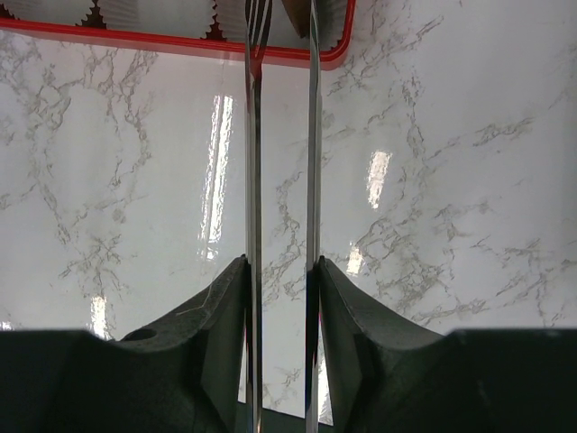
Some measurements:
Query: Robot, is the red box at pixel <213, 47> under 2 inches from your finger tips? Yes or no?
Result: No
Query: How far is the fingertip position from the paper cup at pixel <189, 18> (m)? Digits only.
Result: 0.195
